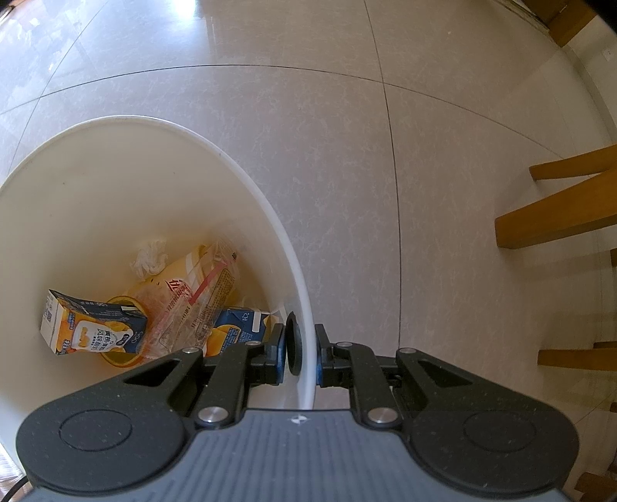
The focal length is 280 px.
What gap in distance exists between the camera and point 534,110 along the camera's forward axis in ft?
1.80

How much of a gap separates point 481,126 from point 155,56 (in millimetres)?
616

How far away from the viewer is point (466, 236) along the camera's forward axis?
428mm

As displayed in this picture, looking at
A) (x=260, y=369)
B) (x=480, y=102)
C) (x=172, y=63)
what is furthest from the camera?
(x=480, y=102)

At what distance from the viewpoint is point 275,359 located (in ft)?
0.31

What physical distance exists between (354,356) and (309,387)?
0.02 meters

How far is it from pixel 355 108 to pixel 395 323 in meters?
0.33

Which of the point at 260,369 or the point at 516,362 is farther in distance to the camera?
the point at 516,362

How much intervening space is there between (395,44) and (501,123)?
0.958 feet

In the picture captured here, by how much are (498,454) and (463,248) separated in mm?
444

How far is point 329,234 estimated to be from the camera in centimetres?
38.0

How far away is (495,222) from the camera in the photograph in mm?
463

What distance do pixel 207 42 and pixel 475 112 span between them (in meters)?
0.53

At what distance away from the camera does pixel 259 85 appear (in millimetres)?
371

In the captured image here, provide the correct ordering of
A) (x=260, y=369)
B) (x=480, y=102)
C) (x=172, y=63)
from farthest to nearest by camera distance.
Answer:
(x=480, y=102) → (x=172, y=63) → (x=260, y=369)

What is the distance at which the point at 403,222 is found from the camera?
404 millimetres

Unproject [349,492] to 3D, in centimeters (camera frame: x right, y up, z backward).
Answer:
(0.7, -3.8, -3.8)

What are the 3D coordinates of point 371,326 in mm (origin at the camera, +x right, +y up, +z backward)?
(82, -80, -374)

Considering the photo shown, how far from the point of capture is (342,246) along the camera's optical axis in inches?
14.99

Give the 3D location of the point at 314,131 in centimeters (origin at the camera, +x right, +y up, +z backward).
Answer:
(0.9, 18.9, -38.8)

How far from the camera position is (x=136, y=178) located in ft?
0.49

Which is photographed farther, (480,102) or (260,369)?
(480,102)
